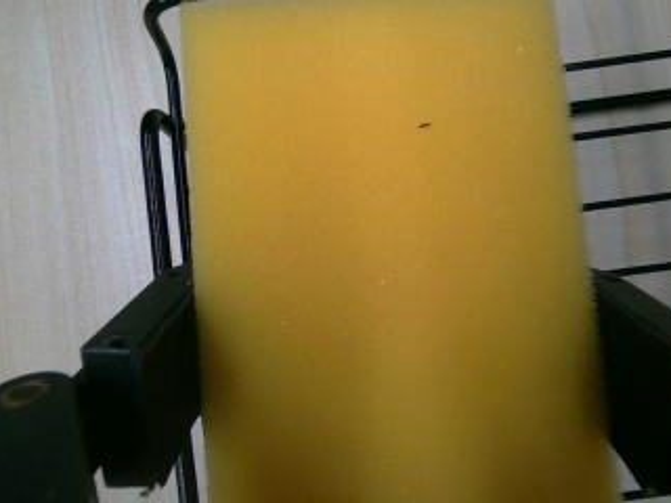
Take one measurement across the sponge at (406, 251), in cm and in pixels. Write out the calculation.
True span ≈ 6.5 cm
Opposite edges: (193, 262), (580, 243)
Span in the image = √((580 - 193)² + (262 - 243)²) = 387 px
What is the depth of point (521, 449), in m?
0.069
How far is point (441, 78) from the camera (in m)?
0.070
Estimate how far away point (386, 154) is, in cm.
6.9
